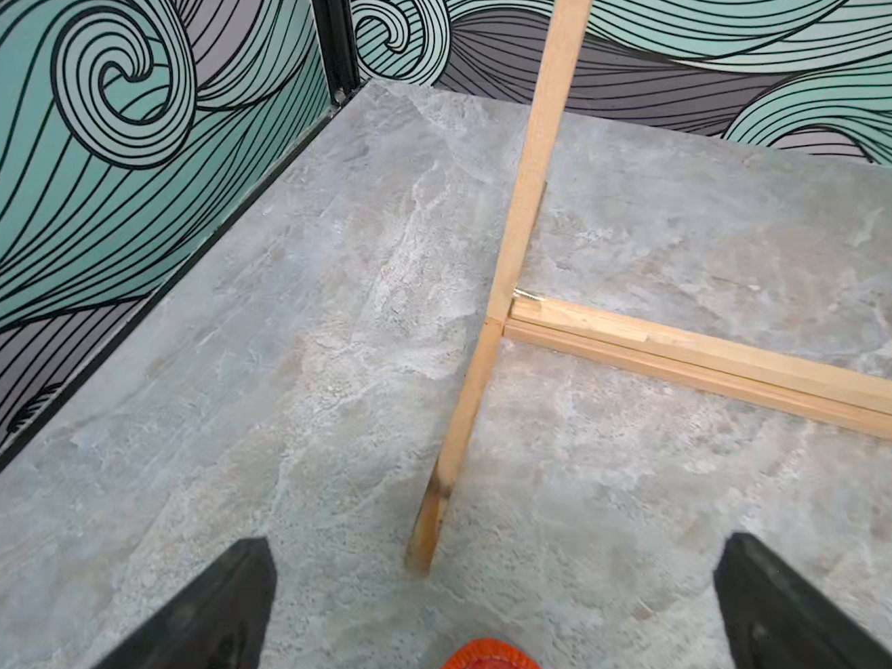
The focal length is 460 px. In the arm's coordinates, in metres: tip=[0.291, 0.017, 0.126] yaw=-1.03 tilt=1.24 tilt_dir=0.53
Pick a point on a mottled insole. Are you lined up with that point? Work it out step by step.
Mottled insole: at (489, 667)
Where the gripper would land if lowered straight down: (479, 654)
Error right in the picture ≈ 0.004 m
Error up in the picture ≈ -0.003 m
Picture right, in the arm's axes = (cos(yaw), sin(yaw)) = (cos(-1.03), sin(-1.03)) = (0.515, -0.857)
Picture up, in the arm's axes = (-sin(yaw), cos(yaw)) = (0.857, 0.515)
Move = error right × picture right + error up × picture up = 0.004 × (0.515, -0.857) + (-0.003) × (0.857, 0.515) = (-0.001, -0.005) m
Target = tip + move = (0.291, 0.017) + (-0.001, -0.005) = (0.290, 0.012) m
Length of the move = √((-0.001)² + (-0.005)²) = 0.005 m
Lined up (within 0.02 m)? 0.005 < 0.02, so yes
